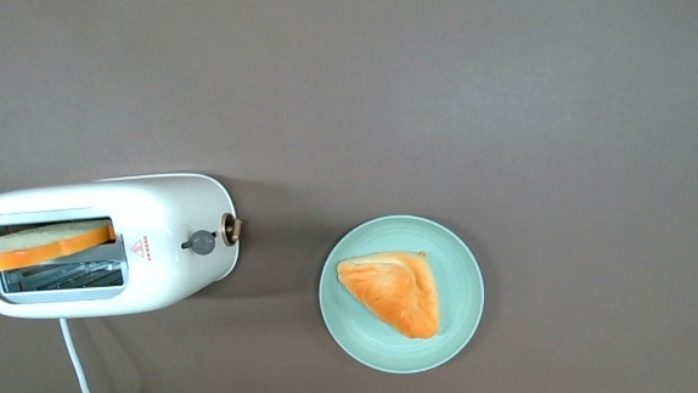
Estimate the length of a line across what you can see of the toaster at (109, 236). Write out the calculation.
Physical size ≈ 12.9 cm
Edge pixels: (105, 181), (117, 314)
Size in the image = √((117 − 105)² + (314 − 181)²) = 134 px
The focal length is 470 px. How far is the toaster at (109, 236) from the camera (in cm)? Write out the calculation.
Depth = focal length × physical size / size in the image = 470 × 12.9 / 134 = 45.2 cm
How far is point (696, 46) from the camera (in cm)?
51.0
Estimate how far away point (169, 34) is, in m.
0.554
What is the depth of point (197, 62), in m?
0.557
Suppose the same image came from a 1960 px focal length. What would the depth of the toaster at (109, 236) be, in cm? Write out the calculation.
Depth = focal length × physical size / size in the image = 1960 × 12.9 / 134 = 188.7 cm
